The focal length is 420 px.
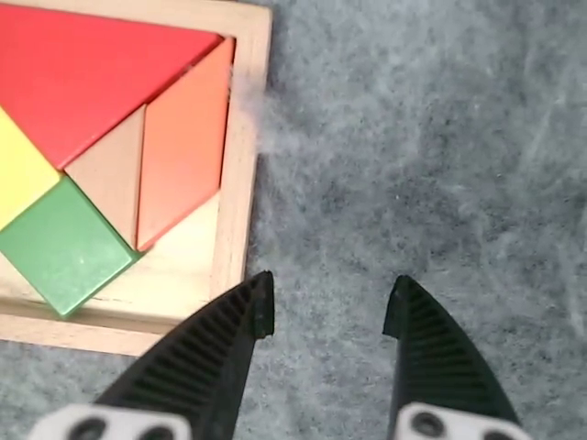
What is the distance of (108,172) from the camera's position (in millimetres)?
148

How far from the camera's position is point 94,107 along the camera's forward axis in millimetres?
144

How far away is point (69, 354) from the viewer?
166 mm

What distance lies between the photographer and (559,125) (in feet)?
0.480

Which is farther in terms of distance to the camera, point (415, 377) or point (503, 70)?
point (503, 70)

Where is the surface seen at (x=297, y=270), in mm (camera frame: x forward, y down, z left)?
(157, 21, -3)

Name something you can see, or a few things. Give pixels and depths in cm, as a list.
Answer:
- bare floor [179, 262]: 15.7 cm
- small tan triangle [109, 179]: 14.8 cm

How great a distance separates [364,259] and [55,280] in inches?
4.49

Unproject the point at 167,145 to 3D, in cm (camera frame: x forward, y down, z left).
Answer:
(14.5, -2.5, 4.2)

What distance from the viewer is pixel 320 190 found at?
0.499 feet

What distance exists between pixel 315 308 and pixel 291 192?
0.046 metres

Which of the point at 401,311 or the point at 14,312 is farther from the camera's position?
the point at 14,312

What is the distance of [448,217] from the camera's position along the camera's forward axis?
15.2 centimetres

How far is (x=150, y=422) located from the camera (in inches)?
2.89

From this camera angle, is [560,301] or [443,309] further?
[560,301]

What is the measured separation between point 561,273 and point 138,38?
172 millimetres

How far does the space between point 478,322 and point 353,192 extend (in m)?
0.068

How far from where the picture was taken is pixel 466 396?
0.083 m
